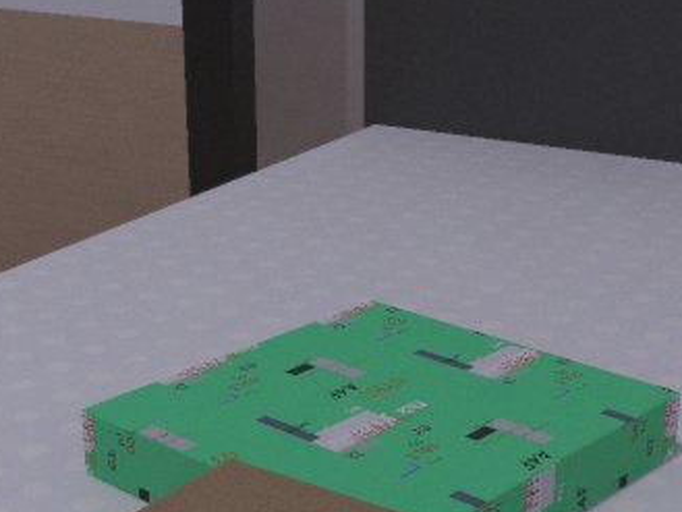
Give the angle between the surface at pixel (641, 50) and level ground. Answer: 90 deg.
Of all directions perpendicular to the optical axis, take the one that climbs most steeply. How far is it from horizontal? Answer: 72 deg.
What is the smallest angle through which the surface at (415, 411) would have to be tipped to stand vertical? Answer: 90 deg.
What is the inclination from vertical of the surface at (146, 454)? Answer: 0 deg.
